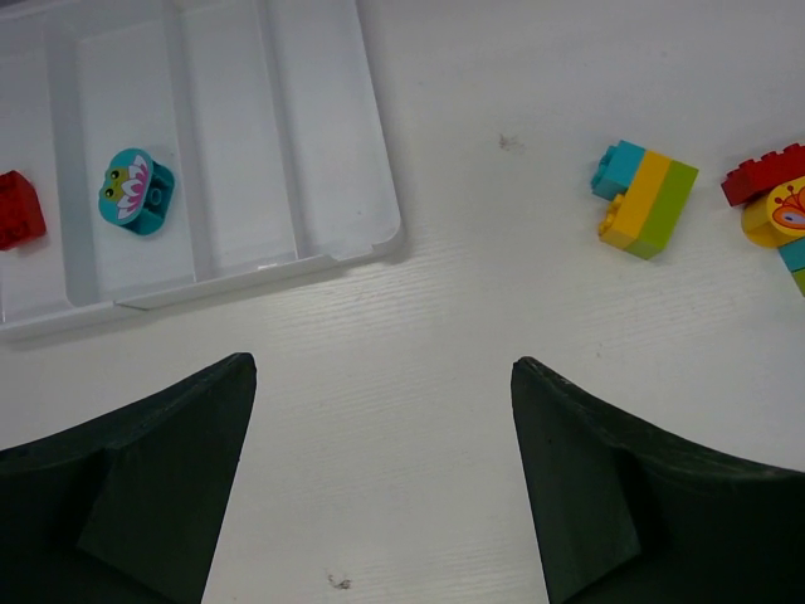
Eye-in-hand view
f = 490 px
(1) left or right of the jaws: the white plastic compartment tray at 247,95
Tell me briefly.
Solution: The white plastic compartment tray at 247,95? left.
(2) Relative to the gripper, is the blue brick at 619,164 on the left?
Solution: no
(3) Distance the end effector must still advance to draw even with the white plastic compartment tray at 247,95, in cm? Tell me briefly.
Solution: Still 32.7 centimetres.
(4) Let me know the depth of the blue brick at 619,164. Report lengths in cm. Tell me briefly.
Solution: That's 34.4 centimetres.
